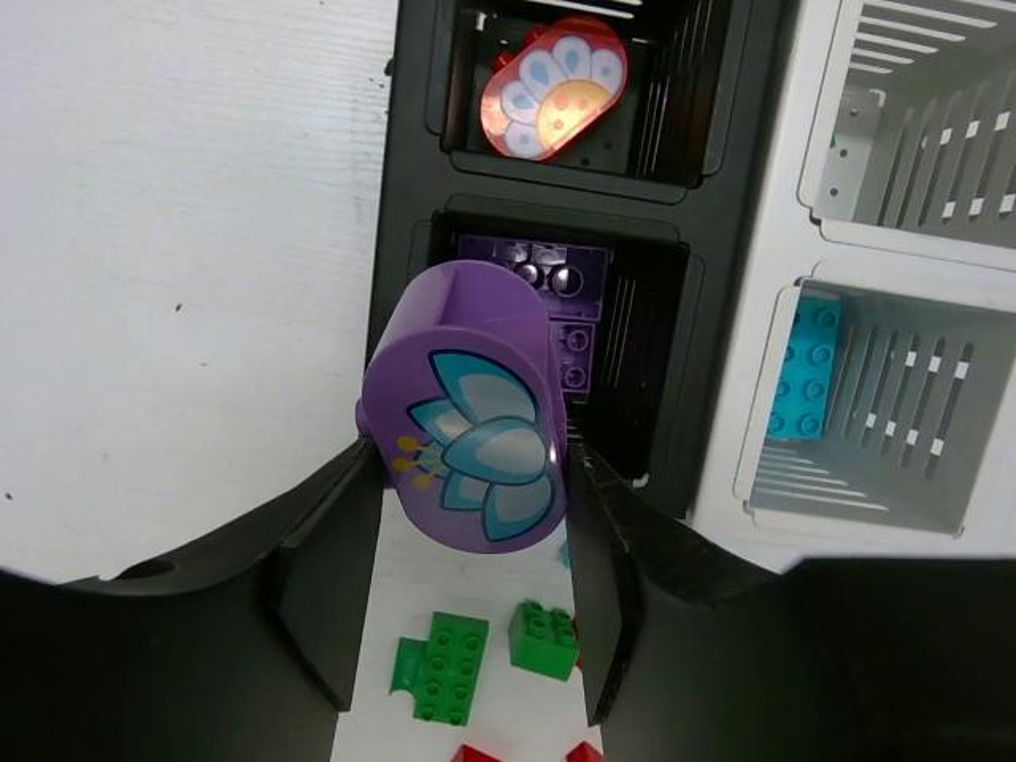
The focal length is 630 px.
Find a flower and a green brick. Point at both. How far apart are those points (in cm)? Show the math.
Flower: at (488, 448), depth: about 13.3 cm
Green brick: at (542, 635), depth: about 32.2 cm
Gap in the image plane: about 11.9 cm
Depth gap = 32.2 - 13.3 = 18.9 cm
Total distance = sqrt(gap in the image plane^2 + depth gap^2) = sqrt(11.9^2 + 18.9^2) = 22.3 cm
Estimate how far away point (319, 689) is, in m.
0.095
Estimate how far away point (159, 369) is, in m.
0.317
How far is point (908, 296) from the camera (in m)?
0.190
